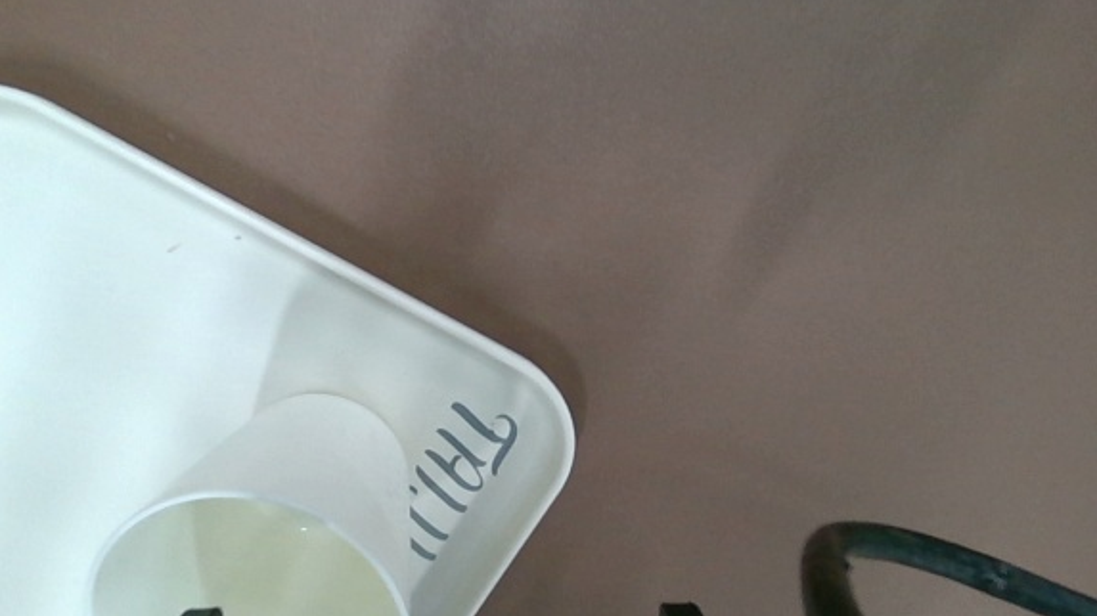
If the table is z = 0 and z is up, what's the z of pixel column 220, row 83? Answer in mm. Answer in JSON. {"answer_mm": 0}
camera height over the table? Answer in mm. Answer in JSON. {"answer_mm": 225}
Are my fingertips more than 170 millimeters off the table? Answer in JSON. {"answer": false}
